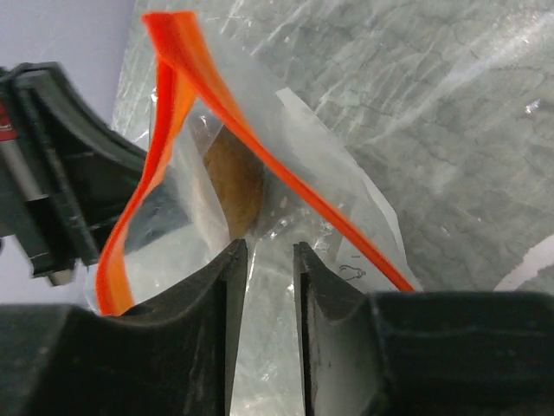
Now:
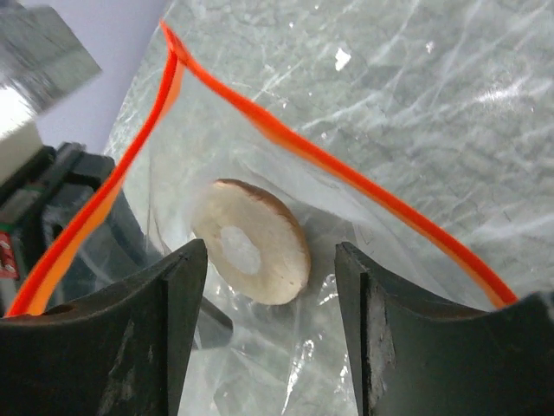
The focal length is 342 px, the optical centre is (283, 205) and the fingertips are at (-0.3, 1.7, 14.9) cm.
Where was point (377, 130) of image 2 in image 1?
[336, 12]
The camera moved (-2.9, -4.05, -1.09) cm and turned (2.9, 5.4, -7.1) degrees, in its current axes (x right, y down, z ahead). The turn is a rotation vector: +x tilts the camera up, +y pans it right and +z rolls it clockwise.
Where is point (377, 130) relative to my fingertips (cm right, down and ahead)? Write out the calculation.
In image 1: (336, 12)
Lens distortion: small
With the camera's turn undone = (336, 12) rotated by (-2.9, -5.4, 7.1) degrees = (324, 42)
Disparity in y = 42 − 130 = -88 px
Pixels from centre = 42 − 205 = -163 px
Depth = (focal length × move down − pixels from centre × move ahead) ÷ disparity = (342 × (-4.05) − (-163) × (-1.09)) ÷ (-88) = (-1385.1 − 177.67) ÷ (-88) = -1562.77 ÷ (-88) = 17.8 cm
Right of the camera = (x − centre x) × depth ÷ focal length = (377 − 283) × 17.8 ÷ 342 = 4.9 cm
Down from the camera = (y − centre y) × depth ÷ focal length = (130 − 205) × 17.8 ÷ 342 = -3.9 cm
Offset = (right, down, depth) − fingertips = (4.9, -3.9, 17.8) − (-0.3, 1.7, 14.9) = (5.2, -5.6, 2.9) cm
Between the fingers? no
